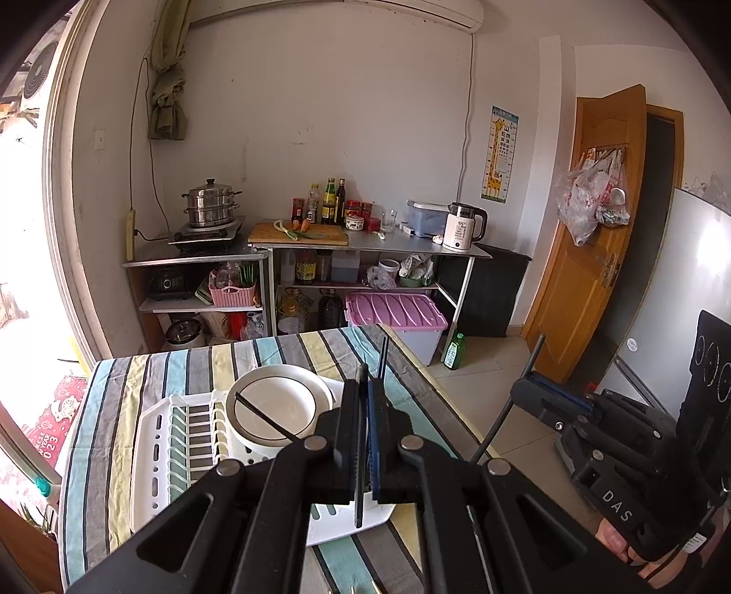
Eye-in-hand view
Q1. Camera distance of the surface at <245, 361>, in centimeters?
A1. 52.9 cm.

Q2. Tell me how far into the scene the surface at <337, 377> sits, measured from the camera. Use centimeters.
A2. It's about 53.3 cm away.

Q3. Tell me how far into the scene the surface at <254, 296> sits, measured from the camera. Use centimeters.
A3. Maybe 122.1 cm.

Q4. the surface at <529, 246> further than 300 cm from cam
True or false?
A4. false

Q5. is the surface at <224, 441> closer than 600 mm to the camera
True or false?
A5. true

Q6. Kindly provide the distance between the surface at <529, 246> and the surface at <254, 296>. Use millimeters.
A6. Roughly 1838 mm in a straight line.

